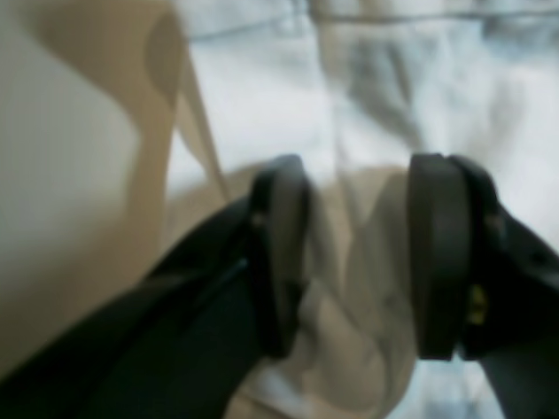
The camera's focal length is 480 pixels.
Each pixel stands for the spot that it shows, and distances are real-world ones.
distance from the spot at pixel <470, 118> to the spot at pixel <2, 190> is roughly 0.12 m
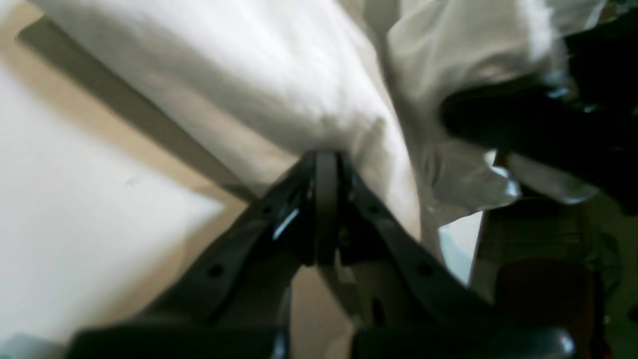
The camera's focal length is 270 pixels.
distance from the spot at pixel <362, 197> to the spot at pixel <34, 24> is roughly 0.12 m
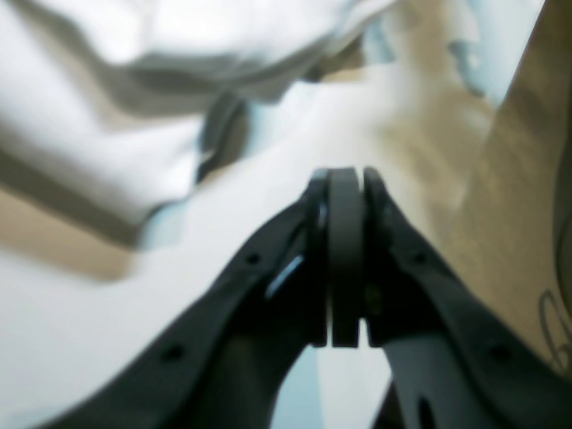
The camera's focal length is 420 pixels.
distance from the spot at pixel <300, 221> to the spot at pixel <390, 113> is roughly 0.10 m
